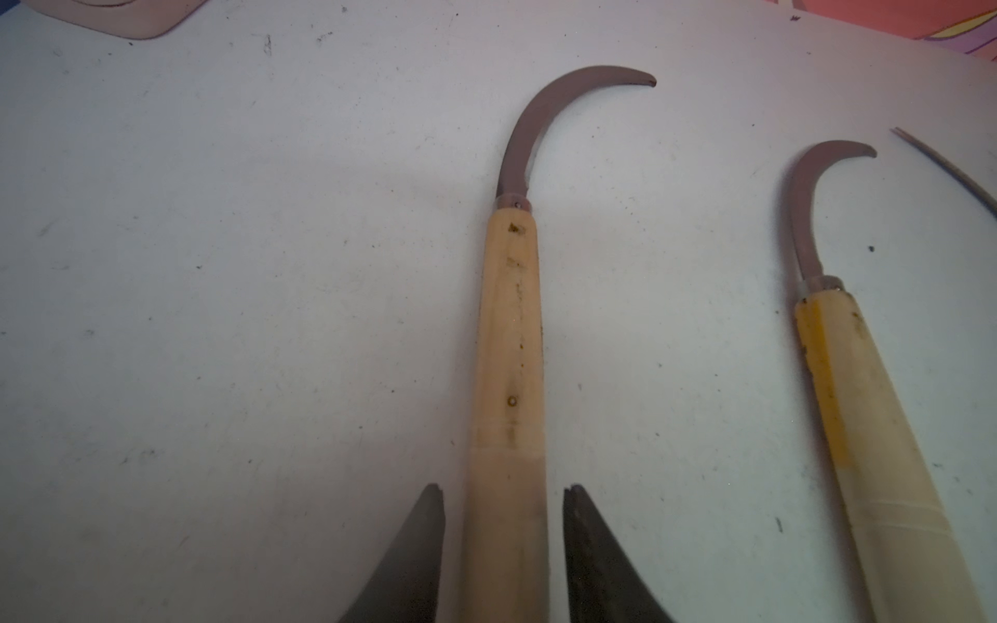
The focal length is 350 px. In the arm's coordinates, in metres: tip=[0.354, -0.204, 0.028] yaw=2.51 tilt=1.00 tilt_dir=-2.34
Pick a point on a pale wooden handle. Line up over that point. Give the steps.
Pale wooden handle: pixel (510, 333)
Going straight down, the gripper lands at: (500, 503)
Error right in the picture ≈ 0.002 m
Error up in the picture ≈ 0.045 m
Picture right, in the arm's axes = (cos(yaw), sin(yaw)) = (cos(2.51), sin(2.51)) = (-0.807, 0.590)
Picture up, in the arm's axes = (-sin(yaw), cos(yaw)) = (-0.590, -0.807)
Move = error right × picture right + error up × picture up = 0.002 × (-0.807, 0.590) + 0.045 × (-0.590, -0.807) = (-0.028, -0.035) m
New position = tip + move = (0.354, -0.204) + (-0.028, -0.035) = (0.326, -0.239) m
Length of the move = √((-0.028)² + (-0.035)²) = 0.045 m
Lined up already (within 0.02 m)? 0.045 ≥ 0.02, so no
